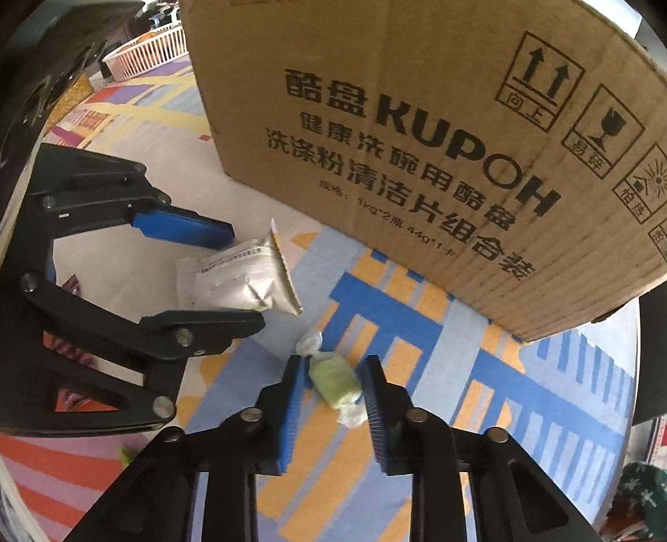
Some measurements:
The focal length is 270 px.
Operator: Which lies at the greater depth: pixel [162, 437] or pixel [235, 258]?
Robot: pixel [235, 258]
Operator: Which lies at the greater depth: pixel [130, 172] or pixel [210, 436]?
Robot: pixel [130, 172]
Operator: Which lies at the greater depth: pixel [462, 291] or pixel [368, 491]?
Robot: pixel [462, 291]
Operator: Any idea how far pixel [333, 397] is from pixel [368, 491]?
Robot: ~53 mm
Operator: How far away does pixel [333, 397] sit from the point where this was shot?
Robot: ~111 mm
